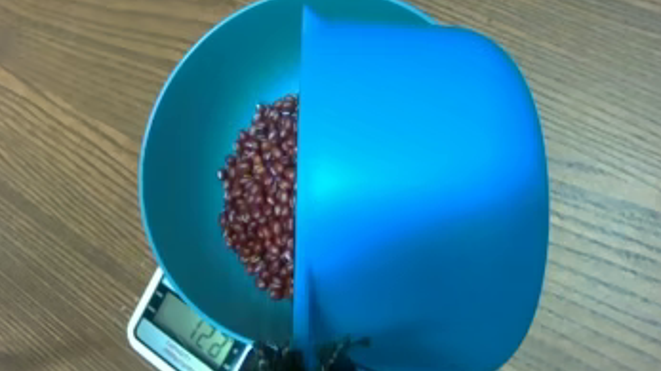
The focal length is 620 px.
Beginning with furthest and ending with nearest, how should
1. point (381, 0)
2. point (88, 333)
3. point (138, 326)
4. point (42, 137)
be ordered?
1. point (42, 137)
2. point (88, 333)
3. point (138, 326)
4. point (381, 0)

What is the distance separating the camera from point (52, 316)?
409 mm

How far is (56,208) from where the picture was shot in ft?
1.385

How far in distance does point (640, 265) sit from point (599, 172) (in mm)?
53

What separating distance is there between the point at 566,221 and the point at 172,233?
0.689ft

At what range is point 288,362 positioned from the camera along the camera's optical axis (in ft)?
0.280

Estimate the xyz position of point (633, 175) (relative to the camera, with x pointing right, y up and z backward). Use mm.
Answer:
(164, 6, -338)

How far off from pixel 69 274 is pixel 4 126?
0.127 metres

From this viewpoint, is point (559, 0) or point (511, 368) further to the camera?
point (559, 0)

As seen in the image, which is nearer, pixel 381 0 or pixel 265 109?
pixel 381 0

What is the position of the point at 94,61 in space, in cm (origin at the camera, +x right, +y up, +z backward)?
(-17.0, 8.9, -43.6)

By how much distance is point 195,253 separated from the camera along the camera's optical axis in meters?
0.308

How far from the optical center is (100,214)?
16.25 inches

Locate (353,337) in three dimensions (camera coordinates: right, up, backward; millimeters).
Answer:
(4, -25, -104)

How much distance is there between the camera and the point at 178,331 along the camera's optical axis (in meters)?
0.368

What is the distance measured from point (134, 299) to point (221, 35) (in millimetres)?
190

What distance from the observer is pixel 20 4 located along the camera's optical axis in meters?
0.463

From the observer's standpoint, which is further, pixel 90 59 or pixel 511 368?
pixel 90 59

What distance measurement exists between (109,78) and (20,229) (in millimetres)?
122

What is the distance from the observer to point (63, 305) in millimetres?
407

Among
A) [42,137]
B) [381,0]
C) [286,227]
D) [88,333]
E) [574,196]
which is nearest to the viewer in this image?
[381,0]

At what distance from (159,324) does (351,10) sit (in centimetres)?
21.7

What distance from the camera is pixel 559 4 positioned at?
36.3 cm
